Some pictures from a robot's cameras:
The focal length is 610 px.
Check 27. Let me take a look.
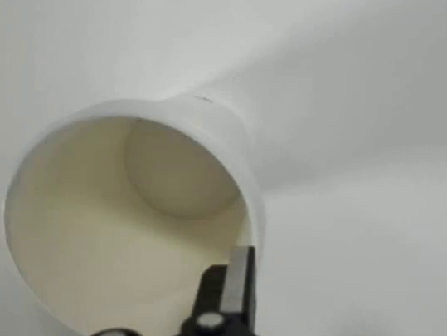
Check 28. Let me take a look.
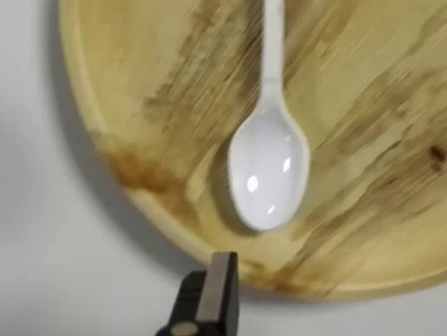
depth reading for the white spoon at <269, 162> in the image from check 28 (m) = 0.29
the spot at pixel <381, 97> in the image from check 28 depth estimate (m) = 0.29
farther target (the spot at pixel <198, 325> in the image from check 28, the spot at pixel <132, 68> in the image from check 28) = spot at pixel <132, 68> in the image from check 28
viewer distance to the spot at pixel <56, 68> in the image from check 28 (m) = 0.32
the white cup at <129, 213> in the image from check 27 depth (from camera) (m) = 0.27
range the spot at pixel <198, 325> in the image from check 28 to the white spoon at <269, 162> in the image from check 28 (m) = 0.18
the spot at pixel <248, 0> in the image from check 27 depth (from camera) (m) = 0.26
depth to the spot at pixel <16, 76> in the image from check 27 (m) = 0.29
